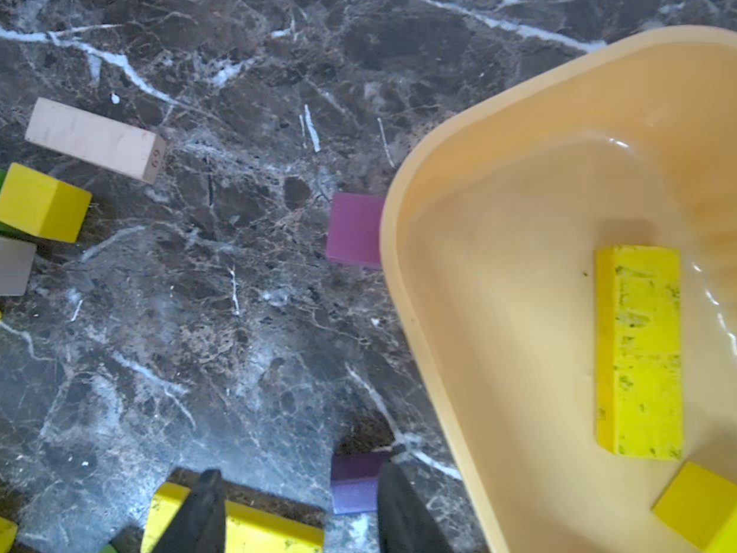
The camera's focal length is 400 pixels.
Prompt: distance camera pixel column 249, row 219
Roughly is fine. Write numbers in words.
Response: Twenty-two centimetres.

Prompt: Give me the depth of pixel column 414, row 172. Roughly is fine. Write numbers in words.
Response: Sixteen centimetres.

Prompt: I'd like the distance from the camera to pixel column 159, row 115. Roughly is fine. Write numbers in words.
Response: Twenty-one centimetres.

